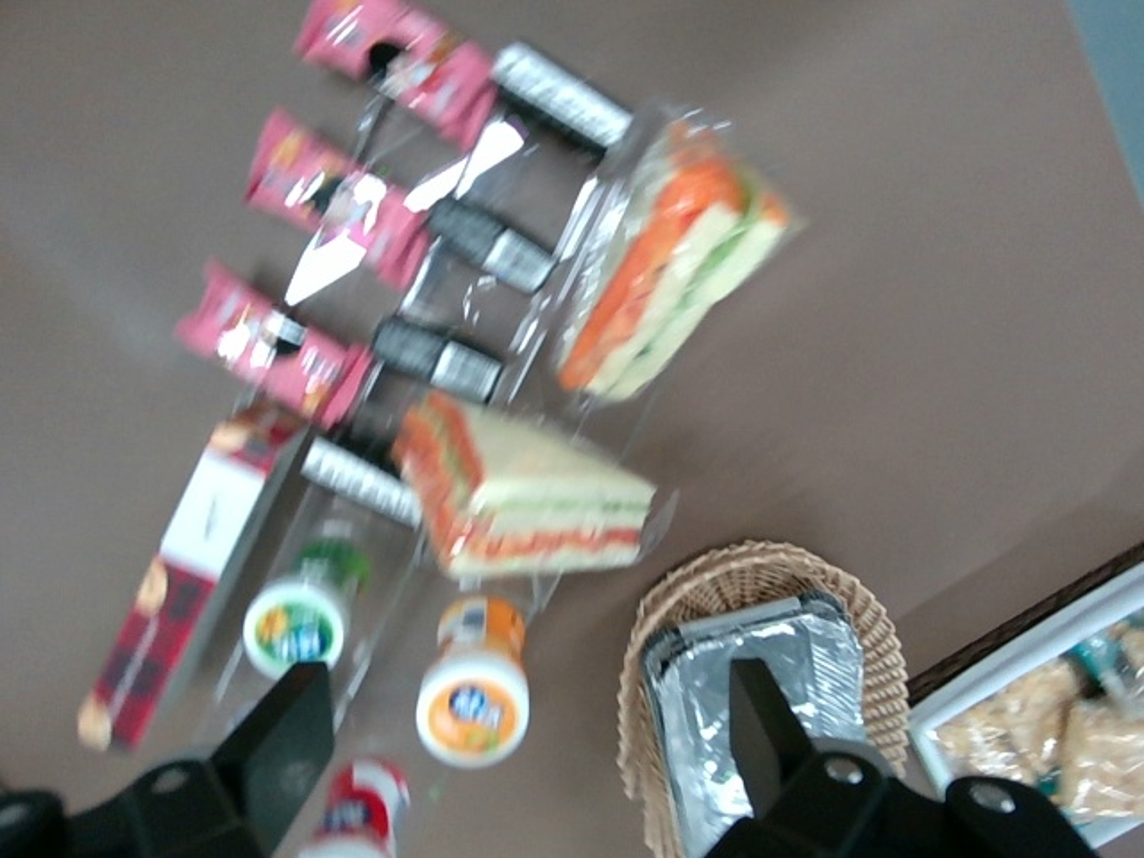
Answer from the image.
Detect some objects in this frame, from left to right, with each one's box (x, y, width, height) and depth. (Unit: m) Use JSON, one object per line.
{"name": "red rectangular box", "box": [77, 400, 229, 351], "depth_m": 0.426}
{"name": "pink snack packet", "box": [175, 261, 199, 168], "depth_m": 0.445}
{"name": "pink snack packet", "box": [247, 109, 184, 181], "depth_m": 0.428}
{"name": "pink snack packet", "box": [295, 0, 202, 152], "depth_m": 0.423}
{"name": "wrapped sandwich", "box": [393, 391, 263, 186], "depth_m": 0.288}
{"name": "wrapped sandwich", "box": [558, 120, 234, 280], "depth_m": 0.274}
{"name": "wicker basket", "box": [618, 542, 290, 316], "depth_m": 0.543}
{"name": "silver foil pouch", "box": [642, 592, 223, 266], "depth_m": 0.503}
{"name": "white tray", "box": [910, 563, 234, 284], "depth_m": 0.573}
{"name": "bread package", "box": [937, 658, 144, 128], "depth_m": 0.587}
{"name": "bread package", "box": [1056, 702, 88, 118], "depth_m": 0.579}

